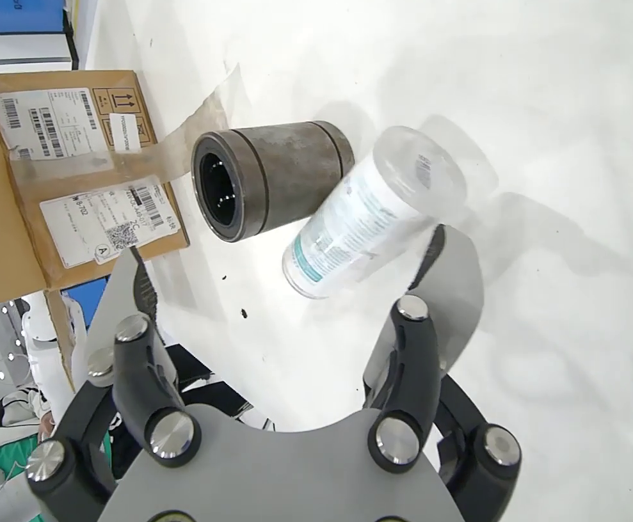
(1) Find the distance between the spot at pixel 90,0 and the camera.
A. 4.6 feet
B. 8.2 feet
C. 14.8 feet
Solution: B.
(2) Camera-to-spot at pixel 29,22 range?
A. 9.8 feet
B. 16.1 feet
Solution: A.
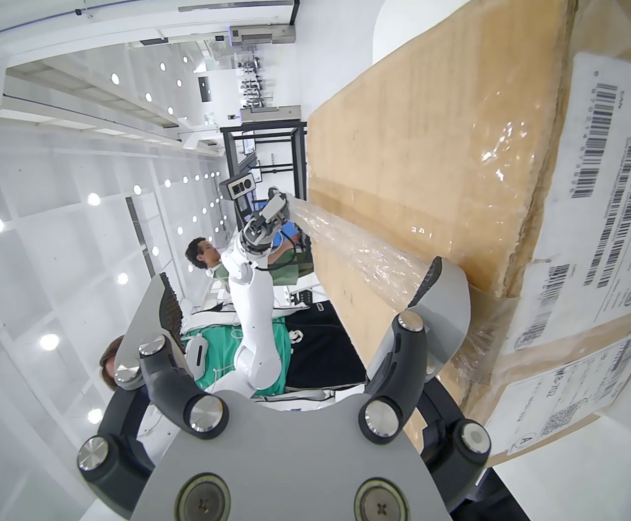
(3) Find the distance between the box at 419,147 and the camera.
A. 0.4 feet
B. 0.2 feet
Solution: A.
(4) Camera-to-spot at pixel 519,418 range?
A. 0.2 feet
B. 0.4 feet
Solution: B.
